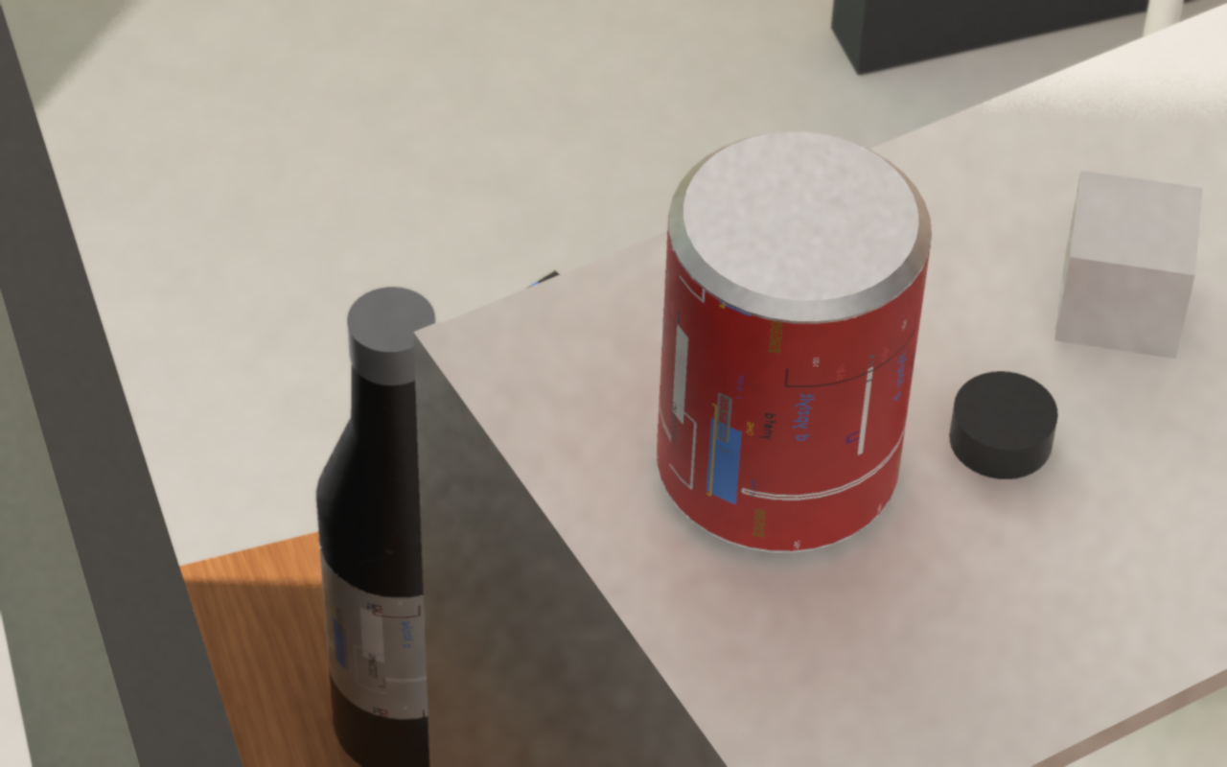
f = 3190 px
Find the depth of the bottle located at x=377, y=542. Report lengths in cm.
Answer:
112.8 cm
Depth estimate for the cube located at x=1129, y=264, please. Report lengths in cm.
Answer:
98.1 cm
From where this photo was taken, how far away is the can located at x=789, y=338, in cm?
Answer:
87.6 cm
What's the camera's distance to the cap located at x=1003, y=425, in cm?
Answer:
96.9 cm
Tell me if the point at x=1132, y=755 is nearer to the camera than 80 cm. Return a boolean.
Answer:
false
